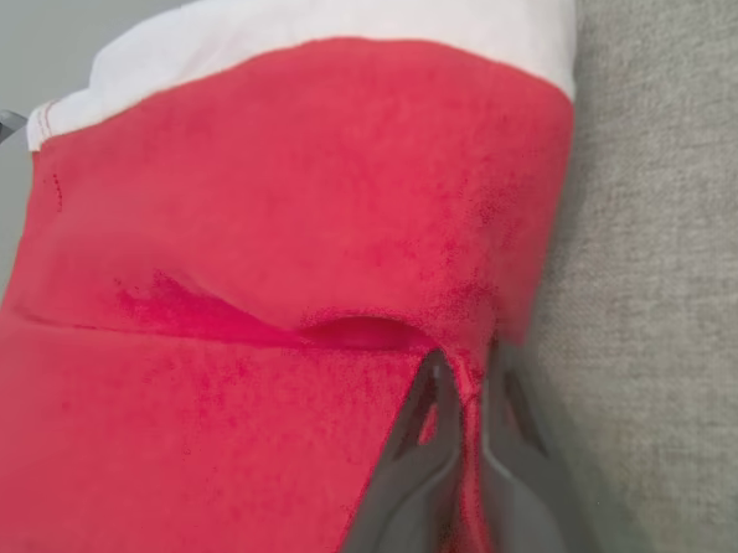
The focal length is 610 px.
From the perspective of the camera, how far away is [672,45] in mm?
112

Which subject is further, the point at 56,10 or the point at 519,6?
the point at 56,10

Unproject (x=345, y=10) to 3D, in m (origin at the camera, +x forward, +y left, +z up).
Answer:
(0.116, 0.004, 0.049)

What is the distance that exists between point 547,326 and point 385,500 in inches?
1.91

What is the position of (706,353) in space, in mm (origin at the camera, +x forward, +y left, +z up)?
(85, -50, -11)

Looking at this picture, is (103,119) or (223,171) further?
(103,119)

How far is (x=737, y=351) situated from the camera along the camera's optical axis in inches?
3.22

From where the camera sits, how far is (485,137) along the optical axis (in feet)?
0.319

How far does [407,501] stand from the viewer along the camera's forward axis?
0.070m

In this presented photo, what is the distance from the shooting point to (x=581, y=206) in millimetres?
110

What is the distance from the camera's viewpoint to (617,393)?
0.300ft

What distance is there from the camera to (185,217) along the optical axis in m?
0.129

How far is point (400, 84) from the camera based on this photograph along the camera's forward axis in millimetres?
105

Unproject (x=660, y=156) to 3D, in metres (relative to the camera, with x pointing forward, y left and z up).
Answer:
(0.103, -0.051, 0.021)

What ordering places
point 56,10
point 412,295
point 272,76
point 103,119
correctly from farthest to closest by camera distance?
point 56,10
point 103,119
point 272,76
point 412,295

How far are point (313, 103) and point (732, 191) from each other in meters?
0.074

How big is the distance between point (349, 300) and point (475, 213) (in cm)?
2.4

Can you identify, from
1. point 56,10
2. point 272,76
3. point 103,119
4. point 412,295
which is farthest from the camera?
point 56,10

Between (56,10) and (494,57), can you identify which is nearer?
(494,57)

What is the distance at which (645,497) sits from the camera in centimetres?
8.2

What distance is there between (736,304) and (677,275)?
1.0cm

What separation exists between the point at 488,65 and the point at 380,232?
0.034 metres

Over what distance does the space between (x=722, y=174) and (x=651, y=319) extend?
0.089 feet
